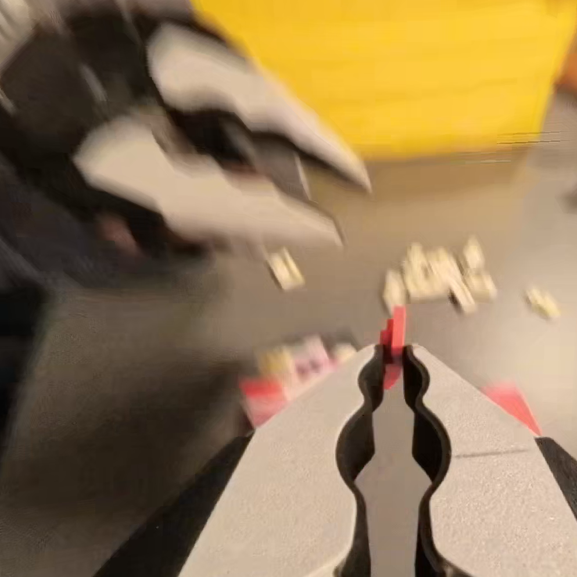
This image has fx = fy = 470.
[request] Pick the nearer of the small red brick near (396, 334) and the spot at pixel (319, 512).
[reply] spot at pixel (319, 512)
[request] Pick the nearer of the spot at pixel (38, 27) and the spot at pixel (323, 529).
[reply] spot at pixel (323, 529)
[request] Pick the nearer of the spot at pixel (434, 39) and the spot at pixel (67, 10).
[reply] spot at pixel (67, 10)
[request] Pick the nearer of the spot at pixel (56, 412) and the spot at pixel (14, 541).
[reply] spot at pixel (14, 541)
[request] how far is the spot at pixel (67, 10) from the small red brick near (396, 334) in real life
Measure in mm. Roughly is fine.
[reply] 199
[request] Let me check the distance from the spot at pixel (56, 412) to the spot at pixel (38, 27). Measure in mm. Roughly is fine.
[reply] 166
